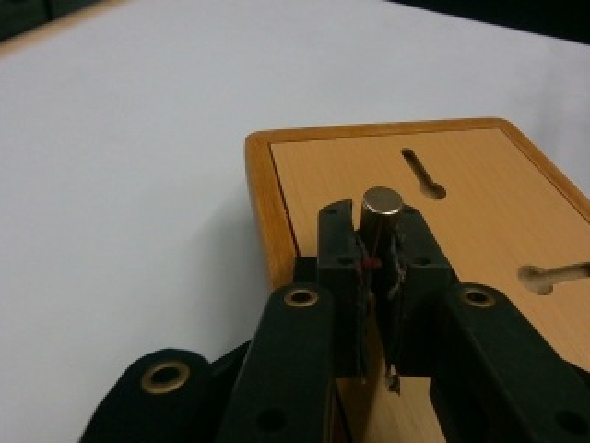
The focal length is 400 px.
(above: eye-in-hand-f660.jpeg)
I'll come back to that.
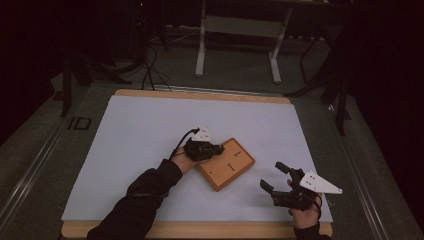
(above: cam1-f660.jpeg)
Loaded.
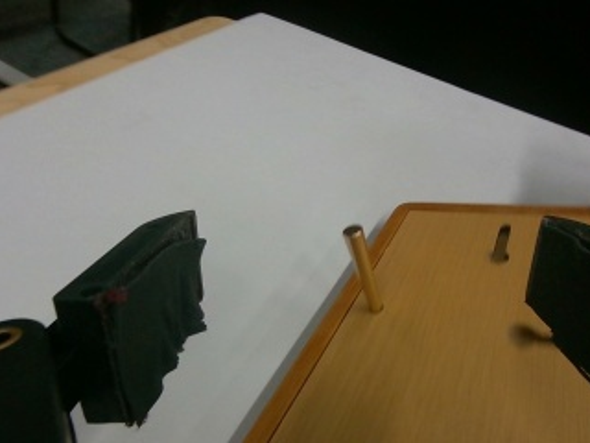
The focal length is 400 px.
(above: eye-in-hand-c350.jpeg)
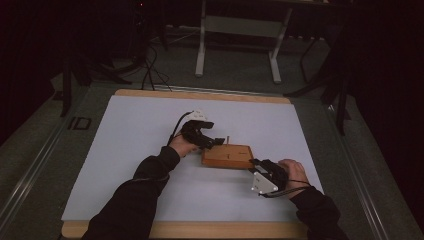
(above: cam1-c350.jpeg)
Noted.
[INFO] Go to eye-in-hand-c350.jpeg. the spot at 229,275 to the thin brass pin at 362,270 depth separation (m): 0.039
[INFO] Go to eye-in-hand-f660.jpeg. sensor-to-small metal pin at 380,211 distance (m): 0.088
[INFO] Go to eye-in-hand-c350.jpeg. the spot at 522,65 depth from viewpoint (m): 0.493
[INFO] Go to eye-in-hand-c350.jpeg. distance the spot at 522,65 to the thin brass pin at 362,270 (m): 0.479
